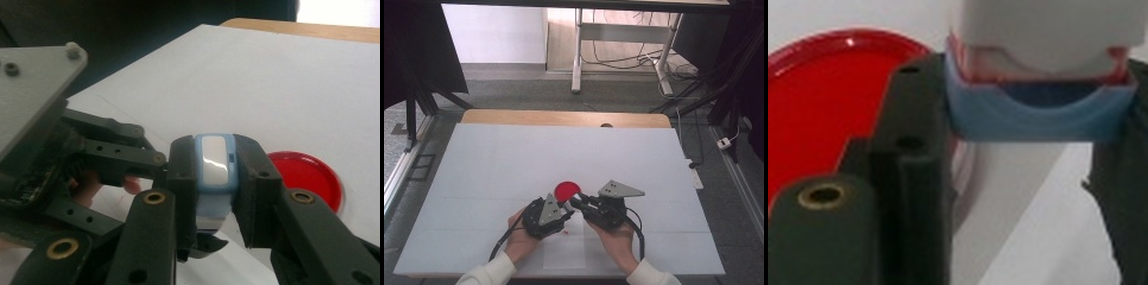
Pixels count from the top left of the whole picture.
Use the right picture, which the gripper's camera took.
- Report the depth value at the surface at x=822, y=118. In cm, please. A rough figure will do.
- The estimated depth of the surface at x=822, y=118 from the camera is 17 cm.
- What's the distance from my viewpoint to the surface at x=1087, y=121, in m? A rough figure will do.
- The distance from the camera to the surface at x=1087, y=121 is 0.10 m.
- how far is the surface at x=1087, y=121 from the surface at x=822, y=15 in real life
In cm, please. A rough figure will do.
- The surface at x=822, y=15 and the surface at x=1087, y=121 sit about 15 cm from each other.
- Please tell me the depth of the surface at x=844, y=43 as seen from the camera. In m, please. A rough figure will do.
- The range from the camera to the surface at x=844, y=43 is 0.19 m.
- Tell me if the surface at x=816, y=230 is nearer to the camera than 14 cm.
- Yes
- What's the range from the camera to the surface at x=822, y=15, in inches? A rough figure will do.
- The surface at x=822, y=15 lies at roughly 9 in from the camera.
